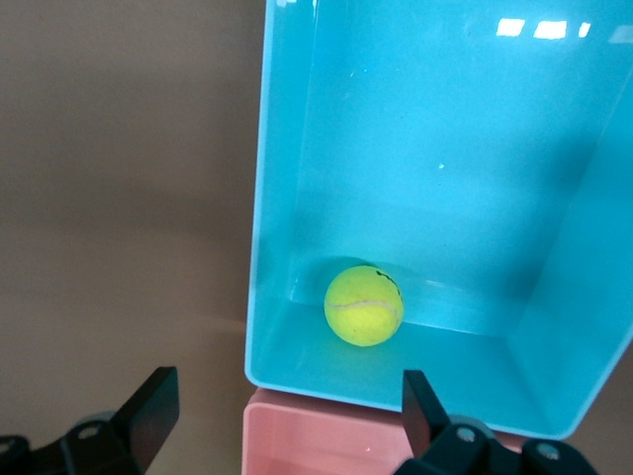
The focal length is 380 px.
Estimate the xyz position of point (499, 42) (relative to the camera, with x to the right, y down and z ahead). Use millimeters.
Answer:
(123, -134, 258)

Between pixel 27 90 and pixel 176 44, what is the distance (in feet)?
0.448

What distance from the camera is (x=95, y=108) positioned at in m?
0.307

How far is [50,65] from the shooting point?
0.973ft

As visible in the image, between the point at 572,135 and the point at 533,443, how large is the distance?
0.838 ft

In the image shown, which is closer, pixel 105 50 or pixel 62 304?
pixel 105 50

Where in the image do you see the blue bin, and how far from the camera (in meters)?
(298,168), 0.306 meters

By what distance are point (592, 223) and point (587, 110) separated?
81 millimetres

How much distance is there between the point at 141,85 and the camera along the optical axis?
0.969 feet

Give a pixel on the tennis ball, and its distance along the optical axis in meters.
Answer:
(365,306), 0.299 meters

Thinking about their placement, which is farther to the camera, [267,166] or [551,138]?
[551,138]

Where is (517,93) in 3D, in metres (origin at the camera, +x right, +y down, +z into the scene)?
(0.142, -0.104, 0.271)

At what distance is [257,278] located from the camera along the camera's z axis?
248 millimetres

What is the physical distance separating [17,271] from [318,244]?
0.315m

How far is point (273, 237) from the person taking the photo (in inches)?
10.57

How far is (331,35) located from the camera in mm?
268

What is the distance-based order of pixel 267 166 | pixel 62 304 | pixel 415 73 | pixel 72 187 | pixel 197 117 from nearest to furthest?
1. pixel 267 166
2. pixel 415 73
3. pixel 197 117
4. pixel 72 187
5. pixel 62 304

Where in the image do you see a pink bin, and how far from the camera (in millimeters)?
(326, 439), 441 millimeters

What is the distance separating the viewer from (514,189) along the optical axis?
11.78 inches

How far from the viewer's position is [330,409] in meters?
0.298
